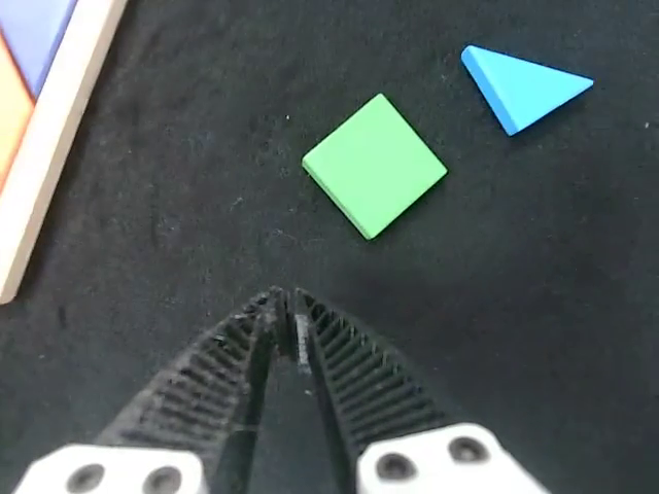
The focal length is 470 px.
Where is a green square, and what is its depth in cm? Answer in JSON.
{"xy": [375, 165], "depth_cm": 15.5}
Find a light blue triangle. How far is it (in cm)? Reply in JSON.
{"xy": [525, 86], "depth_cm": 16.3}
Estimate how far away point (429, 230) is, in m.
0.165
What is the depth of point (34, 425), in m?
0.151
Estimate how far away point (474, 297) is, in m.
0.166
